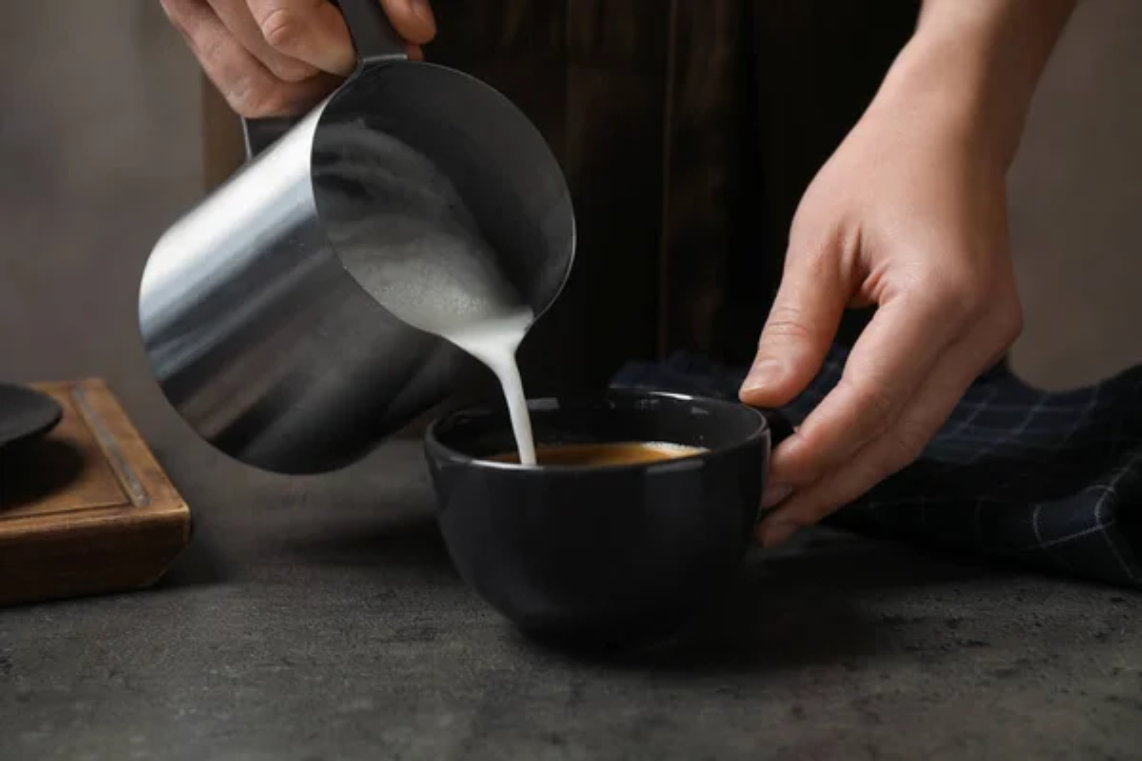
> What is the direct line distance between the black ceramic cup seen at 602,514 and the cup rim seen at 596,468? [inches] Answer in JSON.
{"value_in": 0.5}
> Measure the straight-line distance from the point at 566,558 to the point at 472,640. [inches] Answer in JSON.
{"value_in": 2.3}
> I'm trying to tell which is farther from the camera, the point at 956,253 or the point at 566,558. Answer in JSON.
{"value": "point at 956,253"}
